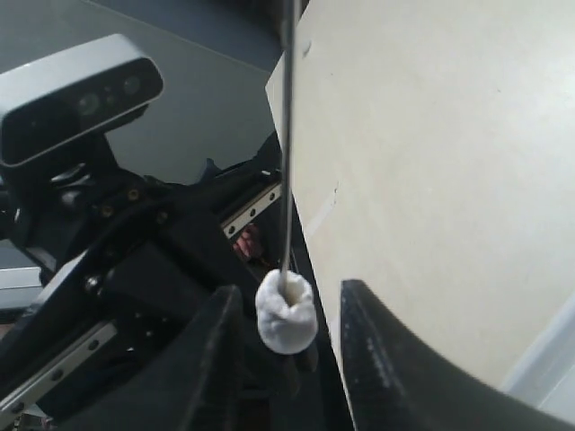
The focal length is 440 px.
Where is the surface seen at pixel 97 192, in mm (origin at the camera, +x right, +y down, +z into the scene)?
(-77, -2, 181)

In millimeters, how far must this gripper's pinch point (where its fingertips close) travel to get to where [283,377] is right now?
56

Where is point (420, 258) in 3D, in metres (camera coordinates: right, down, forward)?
(0.098, 0.045, 0.327)

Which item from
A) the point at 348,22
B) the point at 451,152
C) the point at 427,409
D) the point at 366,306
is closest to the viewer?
the point at 427,409

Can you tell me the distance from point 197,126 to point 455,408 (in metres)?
1.457

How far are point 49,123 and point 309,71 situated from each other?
500mm

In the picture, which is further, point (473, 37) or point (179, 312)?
point (473, 37)

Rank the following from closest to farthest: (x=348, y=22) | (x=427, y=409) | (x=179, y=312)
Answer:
(x=427, y=409)
(x=179, y=312)
(x=348, y=22)

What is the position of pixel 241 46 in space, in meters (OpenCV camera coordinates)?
(-0.148, -0.494, 1.456)

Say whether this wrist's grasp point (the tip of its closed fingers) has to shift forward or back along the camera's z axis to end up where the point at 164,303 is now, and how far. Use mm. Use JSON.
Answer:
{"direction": "forward", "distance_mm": 43}

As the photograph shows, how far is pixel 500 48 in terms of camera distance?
317 mm

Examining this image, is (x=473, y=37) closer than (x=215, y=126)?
Yes

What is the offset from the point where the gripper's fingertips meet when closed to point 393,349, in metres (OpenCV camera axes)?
(0.018, -0.006, -0.038)

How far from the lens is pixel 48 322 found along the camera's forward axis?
0.156 m

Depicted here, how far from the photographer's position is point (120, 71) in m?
0.162

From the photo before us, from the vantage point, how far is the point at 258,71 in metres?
1.415

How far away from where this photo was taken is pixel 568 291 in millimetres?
227

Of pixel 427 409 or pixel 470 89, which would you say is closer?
pixel 427 409

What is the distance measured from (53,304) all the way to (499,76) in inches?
11.90

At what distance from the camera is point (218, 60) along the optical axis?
1.384 m

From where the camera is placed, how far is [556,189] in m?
0.250

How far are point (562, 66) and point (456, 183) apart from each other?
9.5 cm

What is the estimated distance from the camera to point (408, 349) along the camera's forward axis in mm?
82

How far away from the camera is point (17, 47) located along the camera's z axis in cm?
117.6

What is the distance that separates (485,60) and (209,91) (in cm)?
118.7

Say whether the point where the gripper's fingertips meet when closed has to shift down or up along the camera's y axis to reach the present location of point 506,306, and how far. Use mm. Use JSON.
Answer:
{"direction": "down", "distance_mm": 29}

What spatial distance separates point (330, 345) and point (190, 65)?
1166 millimetres
